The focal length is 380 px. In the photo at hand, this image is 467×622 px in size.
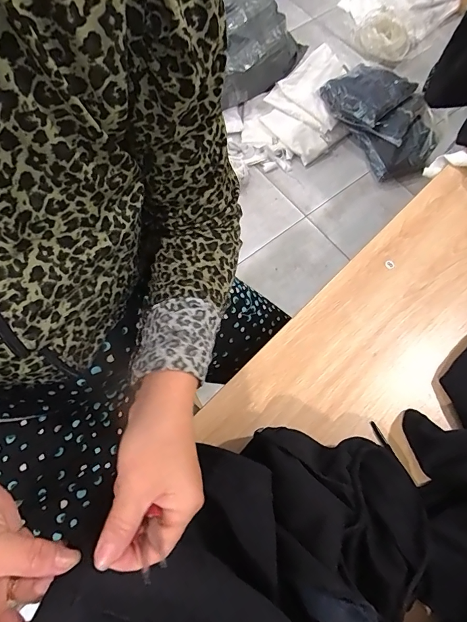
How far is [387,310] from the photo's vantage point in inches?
18.35

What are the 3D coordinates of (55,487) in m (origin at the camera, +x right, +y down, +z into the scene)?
(-0.194, 0.193, 0.411)

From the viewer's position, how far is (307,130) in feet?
4.688

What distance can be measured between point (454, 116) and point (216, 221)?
1495 mm

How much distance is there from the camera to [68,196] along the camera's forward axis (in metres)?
0.239

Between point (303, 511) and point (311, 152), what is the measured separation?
1388mm

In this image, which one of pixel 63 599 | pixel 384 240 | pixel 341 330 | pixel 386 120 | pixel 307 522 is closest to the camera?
pixel 63 599

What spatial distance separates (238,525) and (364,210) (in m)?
1.303

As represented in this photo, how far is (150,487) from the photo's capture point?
249 mm

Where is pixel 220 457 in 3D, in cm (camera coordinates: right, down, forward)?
(-1.1, 13.1, 33.7)

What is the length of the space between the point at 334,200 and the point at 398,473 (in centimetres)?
119.0

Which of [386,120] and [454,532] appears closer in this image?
[454,532]

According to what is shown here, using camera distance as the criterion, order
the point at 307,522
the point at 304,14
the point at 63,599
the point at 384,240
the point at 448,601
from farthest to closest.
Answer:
the point at 304,14
the point at 384,240
the point at 448,601
the point at 307,522
the point at 63,599

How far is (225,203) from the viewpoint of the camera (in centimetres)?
34.5

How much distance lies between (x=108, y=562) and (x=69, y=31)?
0.306 m

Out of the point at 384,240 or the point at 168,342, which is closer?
the point at 168,342

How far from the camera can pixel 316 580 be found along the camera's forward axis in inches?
11.10

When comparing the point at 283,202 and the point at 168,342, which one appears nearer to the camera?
the point at 168,342

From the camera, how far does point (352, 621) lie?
0.269 metres

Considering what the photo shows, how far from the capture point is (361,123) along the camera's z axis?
1370 millimetres

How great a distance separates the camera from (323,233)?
1341 millimetres

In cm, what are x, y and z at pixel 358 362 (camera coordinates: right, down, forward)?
(14.6, 6.0, 43.9)

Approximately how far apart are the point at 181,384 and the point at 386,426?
9.88 inches
